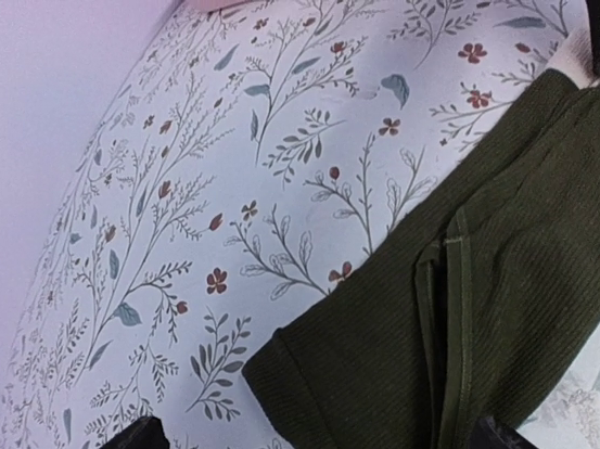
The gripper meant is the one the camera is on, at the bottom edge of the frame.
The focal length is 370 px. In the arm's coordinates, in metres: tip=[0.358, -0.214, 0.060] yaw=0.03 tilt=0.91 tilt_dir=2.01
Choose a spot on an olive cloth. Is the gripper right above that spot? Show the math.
Olive cloth: at (461, 322)
Going straight down, the gripper lands at: (375, 425)
Offset right in the image ≈ 0.037 m
Offset up in the image ≈ 0.036 m
Image right, in the arm's axes = (cos(yaw), sin(yaw)) = (cos(0.03), sin(0.03)) = (1.000, 0.030)
Image up, in the arm's axes = (-sin(yaw), cos(yaw)) = (-0.030, 1.000)
Move = offset right · image right + offset up · image up = 0.037 · (1.000, 0.030) + 0.036 · (-0.030, 1.000) = (0.036, 0.037) m
Goal = tip + move = (0.358, -0.214) + (0.036, 0.037) = (0.394, -0.177) m
Distance to move = √(0.036² + 0.037²) = 0.052 m
Lined up (within 0.02 m)? 0.052 ≥ 0.02, so no
